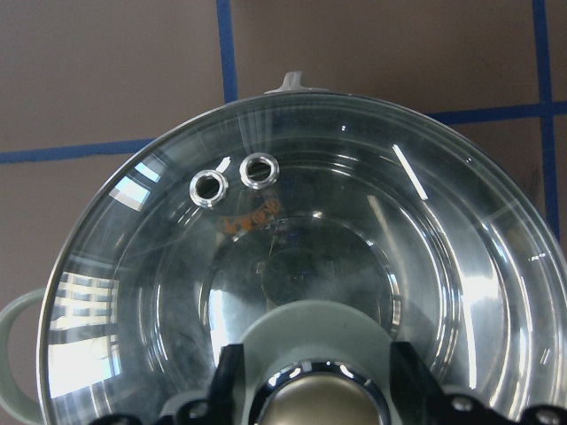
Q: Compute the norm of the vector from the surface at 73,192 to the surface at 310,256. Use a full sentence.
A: The 3D distance between the surface at 73,192 and the surface at 310,256 comes to 0.189 meters.
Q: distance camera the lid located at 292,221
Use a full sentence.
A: The depth of the lid located at 292,221 is 0.274 meters.
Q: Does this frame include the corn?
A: no
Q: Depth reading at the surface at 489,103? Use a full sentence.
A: The picture puts the surface at 489,103 at a depth of 0.312 meters.
